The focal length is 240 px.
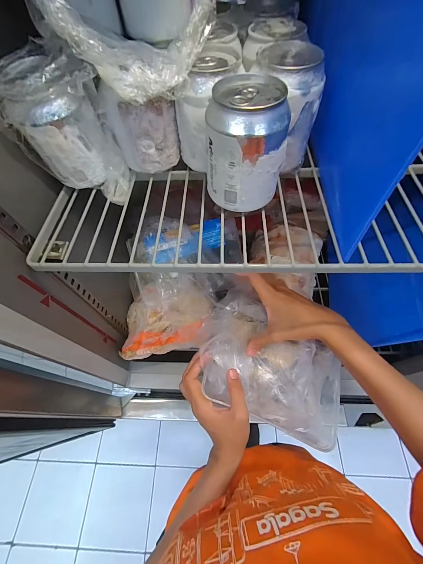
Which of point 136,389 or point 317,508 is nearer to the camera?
point 317,508

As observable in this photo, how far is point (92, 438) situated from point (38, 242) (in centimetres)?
137.4

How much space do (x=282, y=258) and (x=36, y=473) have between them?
1.53 metres

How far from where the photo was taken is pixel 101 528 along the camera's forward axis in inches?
43.57

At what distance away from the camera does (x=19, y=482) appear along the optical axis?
45.89 inches

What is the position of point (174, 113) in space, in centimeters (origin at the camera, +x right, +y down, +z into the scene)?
(-3.5, -16.0, 23.1)

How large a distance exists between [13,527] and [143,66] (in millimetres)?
1721

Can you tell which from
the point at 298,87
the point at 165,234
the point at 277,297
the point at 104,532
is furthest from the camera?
the point at 104,532

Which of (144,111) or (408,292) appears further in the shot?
(408,292)

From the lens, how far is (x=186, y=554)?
0.22 m

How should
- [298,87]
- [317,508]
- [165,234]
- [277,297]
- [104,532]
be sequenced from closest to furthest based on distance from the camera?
[298,87] < [317,508] < [277,297] < [165,234] < [104,532]

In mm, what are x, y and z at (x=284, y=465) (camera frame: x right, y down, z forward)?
(114, 286, 379)

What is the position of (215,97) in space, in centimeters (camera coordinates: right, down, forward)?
(0.3, -13.3, 17.5)

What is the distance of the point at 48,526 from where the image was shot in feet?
3.57

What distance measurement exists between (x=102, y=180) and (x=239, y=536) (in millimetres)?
373

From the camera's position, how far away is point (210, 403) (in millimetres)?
338

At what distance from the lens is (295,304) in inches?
13.09

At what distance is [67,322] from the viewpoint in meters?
0.30

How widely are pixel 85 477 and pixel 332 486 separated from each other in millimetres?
1366

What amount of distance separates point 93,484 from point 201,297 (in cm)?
129.4

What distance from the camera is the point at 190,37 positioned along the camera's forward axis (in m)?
0.18

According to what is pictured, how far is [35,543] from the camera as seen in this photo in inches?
42.14

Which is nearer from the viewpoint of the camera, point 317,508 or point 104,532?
point 317,508
